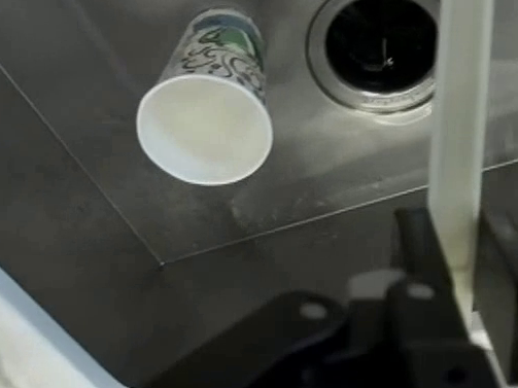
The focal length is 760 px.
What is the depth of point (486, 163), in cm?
64.1
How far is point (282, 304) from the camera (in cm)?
12.2
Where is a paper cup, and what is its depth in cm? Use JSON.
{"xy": [205, 120], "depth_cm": 49.9}
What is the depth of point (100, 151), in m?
0.657
